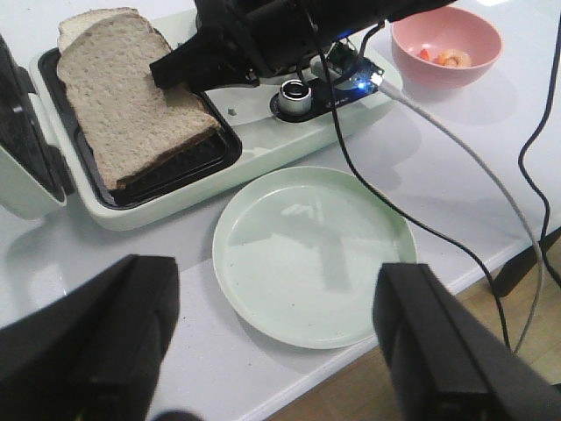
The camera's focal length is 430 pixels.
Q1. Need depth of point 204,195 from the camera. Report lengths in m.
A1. The distance between the lens and point 204,195 is 0.400 m.

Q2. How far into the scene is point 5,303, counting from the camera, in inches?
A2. From the viewpoint of this photo, point 5,303 is 14.7 in away.

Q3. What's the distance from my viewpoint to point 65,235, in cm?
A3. Point 65,235 appears at a camera distance of 41.3 cm.

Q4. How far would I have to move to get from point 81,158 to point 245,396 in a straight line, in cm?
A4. The direct distance between point 81,158 and point 245,396 works out to 25.1 cm.

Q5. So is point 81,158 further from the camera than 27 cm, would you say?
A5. Yes

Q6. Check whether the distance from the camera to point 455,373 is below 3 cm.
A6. No

